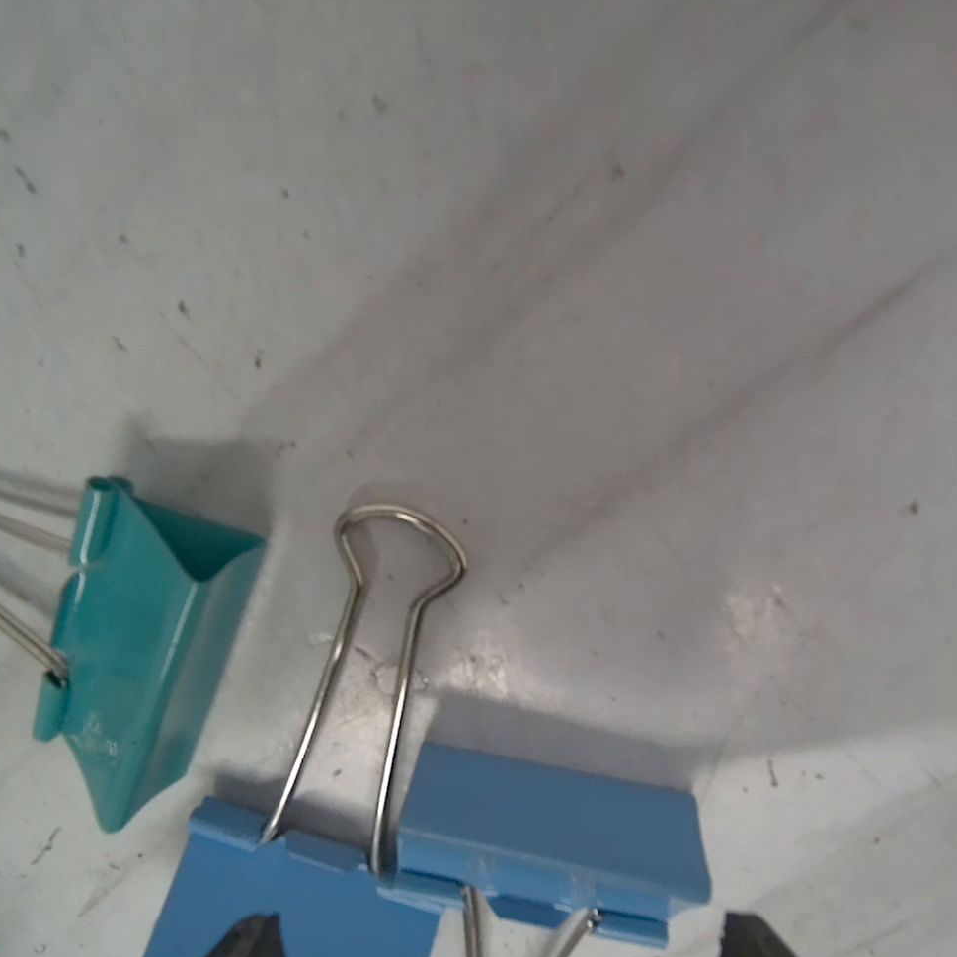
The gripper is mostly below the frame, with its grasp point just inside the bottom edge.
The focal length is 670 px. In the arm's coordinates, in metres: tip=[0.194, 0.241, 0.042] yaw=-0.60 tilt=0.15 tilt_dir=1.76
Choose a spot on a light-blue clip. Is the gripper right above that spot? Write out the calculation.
Light-blue clip: at (551, 832)
Spot straight below the gripper: (514, 881)
Error right in the image ≈ 0.005 m
Error up in the image ≈ 0.006 m
Image right, in the arm's axes = (cos(yaw), sin(yaw)) = (cos(-0.60), sin(-0.60)) = (0.825, -0.565)
Image up, in the arm's axes = (-sin(yaw), cos(yaw)) = (0.565, 0.825)
Move = error right × image right + error up × image up = 0.005 × (0.825, -0.565) + 0.006 × (0.565, 0.825) = (0.008, 0.002) m
New position = tip + move = (0.194, 0.241) + (0.008, 0.002) = (0.202, 0.243) m
Length of the move = √(0.008² + 0.002²) = 0.008 m
Lined up (within 0.02 m)? 0.008 < 0.02, so yes
